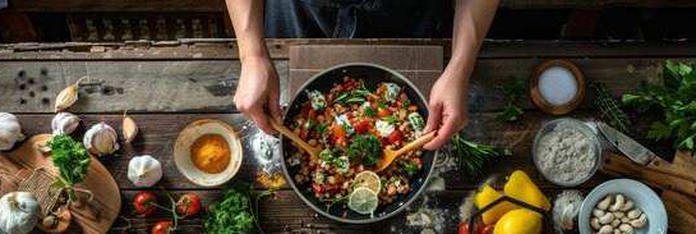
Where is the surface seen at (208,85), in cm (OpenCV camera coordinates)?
(-57, -13, 250)

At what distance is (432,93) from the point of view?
2.02 meters

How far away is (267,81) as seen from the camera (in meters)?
1.96

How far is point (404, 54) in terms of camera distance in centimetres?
241

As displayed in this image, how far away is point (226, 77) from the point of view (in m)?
2.51

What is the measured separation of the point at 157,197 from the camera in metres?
2.40

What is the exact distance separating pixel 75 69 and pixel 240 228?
98cm

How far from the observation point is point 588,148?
2.35 m

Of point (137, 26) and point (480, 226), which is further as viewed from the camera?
point (137, 26)

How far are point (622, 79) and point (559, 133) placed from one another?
1.28 feet

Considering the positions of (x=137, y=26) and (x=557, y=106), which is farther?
(x=137, y=26)

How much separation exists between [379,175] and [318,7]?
697 mm

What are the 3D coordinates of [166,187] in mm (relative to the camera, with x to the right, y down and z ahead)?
(-709, 275, 2411)

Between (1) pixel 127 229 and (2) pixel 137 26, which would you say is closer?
(1) pixel 127 229

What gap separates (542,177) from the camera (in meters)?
2.39

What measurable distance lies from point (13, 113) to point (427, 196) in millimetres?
1685

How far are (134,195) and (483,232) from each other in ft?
4.39

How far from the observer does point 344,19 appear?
7.96ft

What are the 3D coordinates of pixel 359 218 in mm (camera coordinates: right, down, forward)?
(42, 365, 2212)

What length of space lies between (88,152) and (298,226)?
86 centimetres

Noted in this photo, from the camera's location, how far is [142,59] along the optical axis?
252 cm
